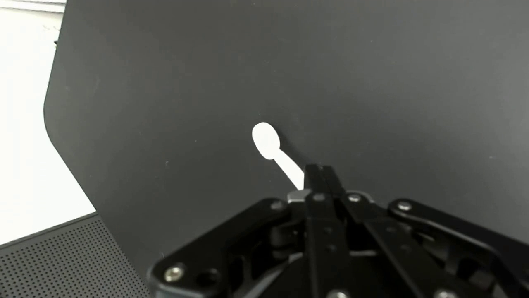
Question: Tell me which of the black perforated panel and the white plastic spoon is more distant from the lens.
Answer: the black perforated panel

